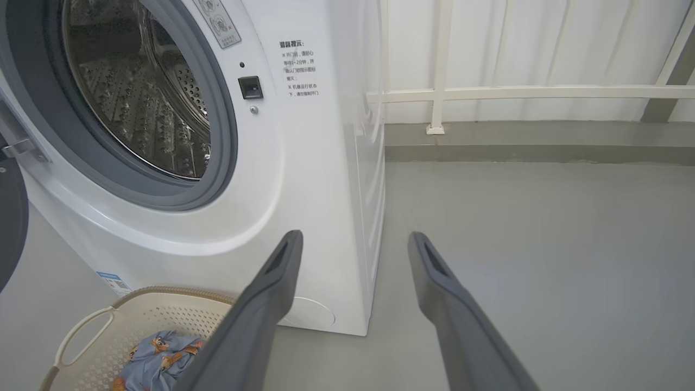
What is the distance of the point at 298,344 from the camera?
50.8 cm

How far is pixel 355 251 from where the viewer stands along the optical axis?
1.157 feet

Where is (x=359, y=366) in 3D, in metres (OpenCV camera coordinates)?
(0.025, 0.302, 0.462)

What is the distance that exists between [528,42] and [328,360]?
113.9cm

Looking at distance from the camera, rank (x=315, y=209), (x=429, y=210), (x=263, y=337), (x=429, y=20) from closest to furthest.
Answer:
1. (x=263, y=337)
2. (x=315, y=209)
3. (x=429, y=210)
4. (x=429, y=20)

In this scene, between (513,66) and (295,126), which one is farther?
(513,66)

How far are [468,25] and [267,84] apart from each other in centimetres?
95.5

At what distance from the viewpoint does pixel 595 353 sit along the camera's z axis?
16.80 inches

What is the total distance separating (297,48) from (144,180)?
35.2 cm

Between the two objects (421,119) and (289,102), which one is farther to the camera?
(421,119)

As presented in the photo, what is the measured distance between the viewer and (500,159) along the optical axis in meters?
0.987

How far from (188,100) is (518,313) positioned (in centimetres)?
81.4

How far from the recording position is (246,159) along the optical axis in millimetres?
322

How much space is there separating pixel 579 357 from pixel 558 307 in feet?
0.318

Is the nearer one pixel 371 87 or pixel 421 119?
pixel 371 87

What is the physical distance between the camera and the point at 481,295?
1.796 feet

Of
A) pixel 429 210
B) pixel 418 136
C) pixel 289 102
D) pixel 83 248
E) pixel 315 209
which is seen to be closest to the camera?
pixel 289 102

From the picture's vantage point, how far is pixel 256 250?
1.285 feet

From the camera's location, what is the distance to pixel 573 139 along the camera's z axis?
93.8 centimetres

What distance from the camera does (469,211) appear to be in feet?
2.539

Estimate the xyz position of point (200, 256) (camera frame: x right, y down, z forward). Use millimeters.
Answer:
(-233, 103, 431)

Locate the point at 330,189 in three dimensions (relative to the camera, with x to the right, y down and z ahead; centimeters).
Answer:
(-1.6, -0.4, 30.1)

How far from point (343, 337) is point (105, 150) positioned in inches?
20.37
